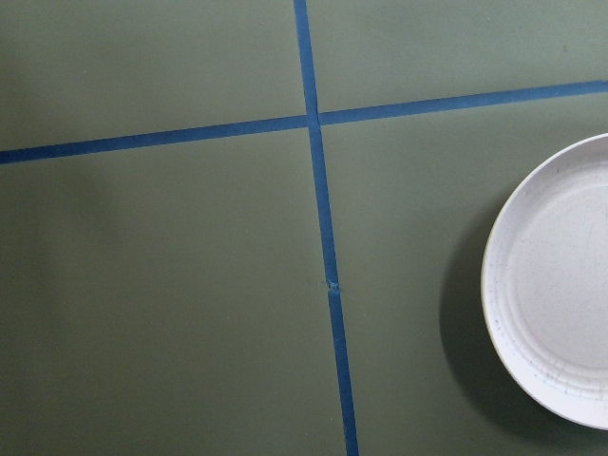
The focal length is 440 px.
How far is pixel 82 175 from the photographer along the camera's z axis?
34.8 centimetres

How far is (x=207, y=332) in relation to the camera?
0.356 meters

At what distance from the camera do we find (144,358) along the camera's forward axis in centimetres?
35.6

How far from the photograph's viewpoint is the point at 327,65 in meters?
0.347

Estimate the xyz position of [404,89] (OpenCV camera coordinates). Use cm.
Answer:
(7.9, -11.1, 34.8)

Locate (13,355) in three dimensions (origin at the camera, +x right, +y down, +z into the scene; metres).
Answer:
(-0.234, 0.101, 0.354)

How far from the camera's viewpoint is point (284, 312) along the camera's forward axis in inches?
14.00

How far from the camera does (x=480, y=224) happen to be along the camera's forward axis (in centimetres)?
35.7

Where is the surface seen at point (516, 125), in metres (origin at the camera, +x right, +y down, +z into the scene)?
(0.169, -0.084, 0.352)

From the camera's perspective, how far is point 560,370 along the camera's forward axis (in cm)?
35.2

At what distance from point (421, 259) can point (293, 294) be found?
0.351 feet

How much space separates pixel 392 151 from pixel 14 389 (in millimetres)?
360

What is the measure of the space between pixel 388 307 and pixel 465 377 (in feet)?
0.285

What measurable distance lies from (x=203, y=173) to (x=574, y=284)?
1.019 feet

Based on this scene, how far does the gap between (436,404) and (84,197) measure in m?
0.329

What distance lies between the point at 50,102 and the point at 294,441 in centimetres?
33.3

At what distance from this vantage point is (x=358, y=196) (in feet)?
1.156

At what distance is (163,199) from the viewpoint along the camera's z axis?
350 millimetres
